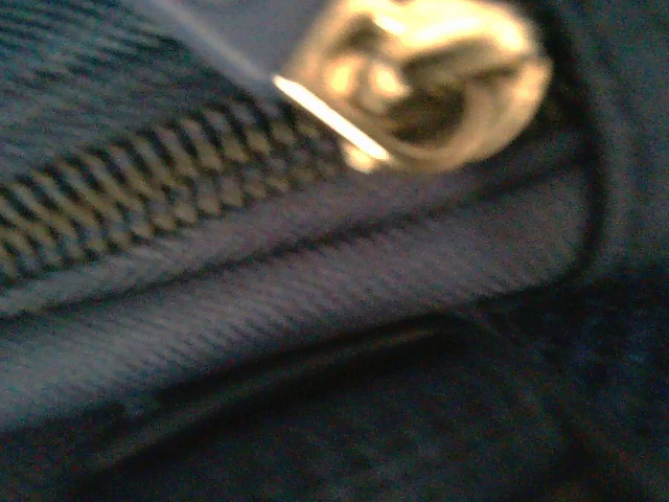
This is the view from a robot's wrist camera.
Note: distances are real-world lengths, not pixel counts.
Measured point to point, point (2, 341) and point (338, 168) are 7.5 cm apart.
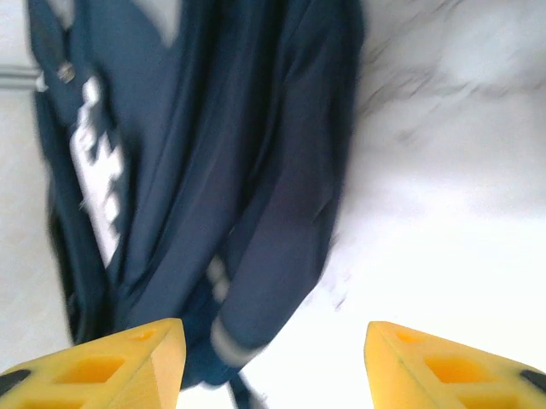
Measured point to point, point (422, 178) and point (363, 146) are 3.1 cm apart.
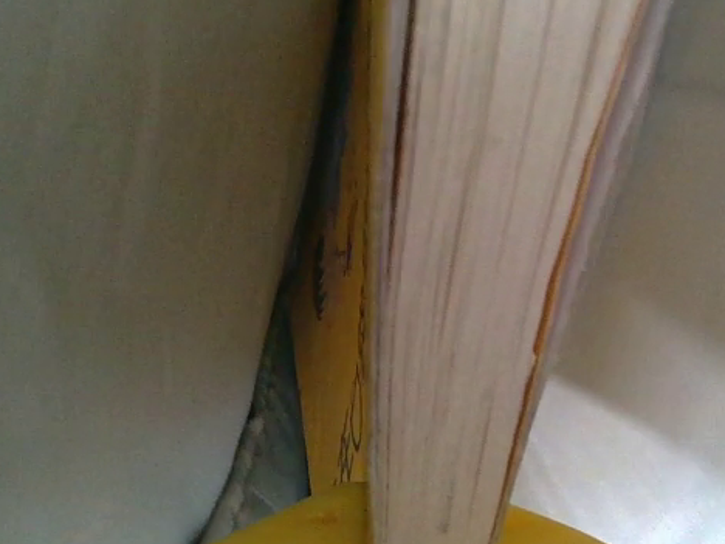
Measured point to point, point (446, 267) and point (505, 16) are 1.9 cm apart.
